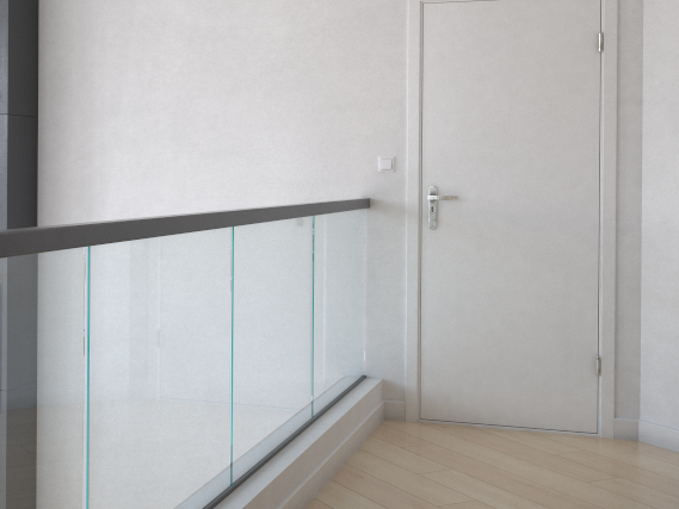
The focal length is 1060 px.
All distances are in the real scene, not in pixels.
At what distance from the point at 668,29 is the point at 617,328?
139cm

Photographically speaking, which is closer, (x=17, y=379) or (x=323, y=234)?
(x=17, y=379)

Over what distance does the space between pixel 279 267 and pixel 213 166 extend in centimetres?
174

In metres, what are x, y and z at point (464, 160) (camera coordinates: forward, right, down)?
(5.20, 0.60, -0.46)

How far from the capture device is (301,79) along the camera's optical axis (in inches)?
211

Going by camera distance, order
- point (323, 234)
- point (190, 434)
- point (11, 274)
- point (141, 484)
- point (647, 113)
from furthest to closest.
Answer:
1. point (647, 113)
2. point (323, 234)
3. point (190, 434)
4. point (141, 484)
5. point (11, 274)

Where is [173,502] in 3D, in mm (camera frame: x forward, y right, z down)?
(2962, -462, 688)

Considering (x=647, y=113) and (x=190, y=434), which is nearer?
(x=190, y=434)

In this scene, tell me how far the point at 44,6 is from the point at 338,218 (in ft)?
7.27

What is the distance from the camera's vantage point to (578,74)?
505 centimetres

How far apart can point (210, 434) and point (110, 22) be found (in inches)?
121

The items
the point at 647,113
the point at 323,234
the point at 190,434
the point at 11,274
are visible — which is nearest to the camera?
the point at 11,274

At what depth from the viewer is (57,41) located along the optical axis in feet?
18.6

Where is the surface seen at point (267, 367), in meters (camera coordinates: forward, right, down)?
(3.79, -0.26, 0.40)

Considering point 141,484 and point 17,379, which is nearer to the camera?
point 17,379

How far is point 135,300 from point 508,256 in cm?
285

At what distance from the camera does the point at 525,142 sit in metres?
5.13

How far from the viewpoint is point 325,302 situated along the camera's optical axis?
4573 mm

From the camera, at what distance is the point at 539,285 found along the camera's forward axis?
5.16m

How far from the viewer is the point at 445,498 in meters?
4.11

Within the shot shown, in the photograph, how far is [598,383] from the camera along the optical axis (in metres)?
5.14

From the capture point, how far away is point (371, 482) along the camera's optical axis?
429 cm

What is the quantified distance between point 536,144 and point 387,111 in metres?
0.73
